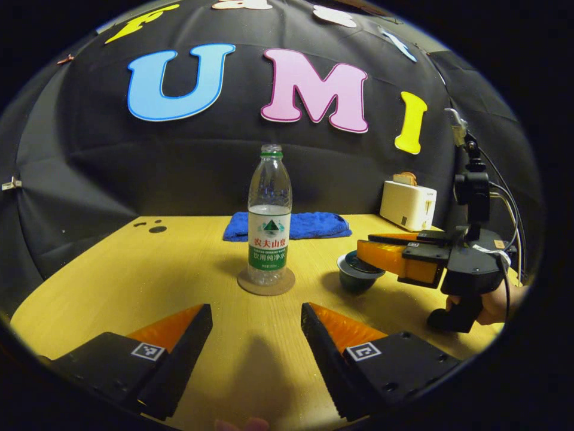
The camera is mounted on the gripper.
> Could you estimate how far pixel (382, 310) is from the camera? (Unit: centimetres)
23.4
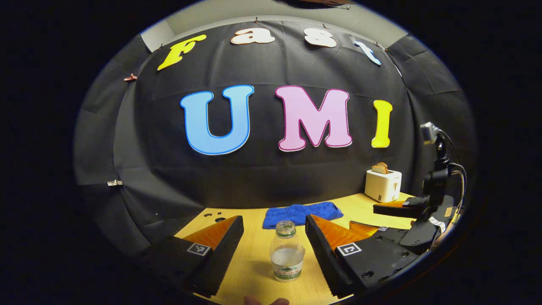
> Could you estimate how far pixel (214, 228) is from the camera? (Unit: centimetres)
10.5
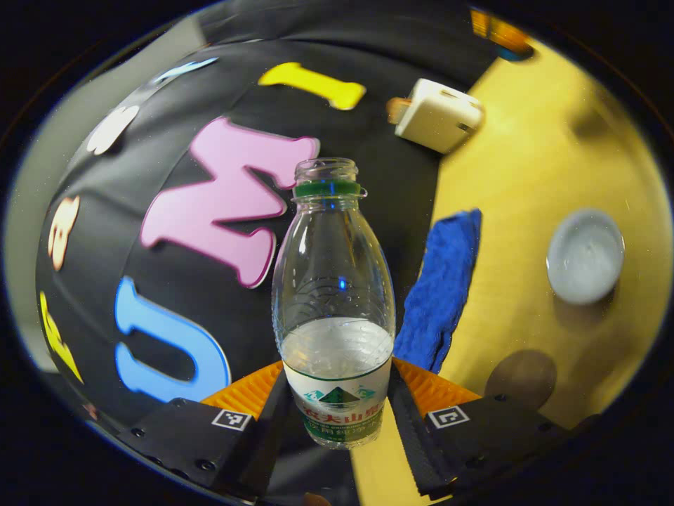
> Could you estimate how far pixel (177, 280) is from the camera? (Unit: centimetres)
34.5
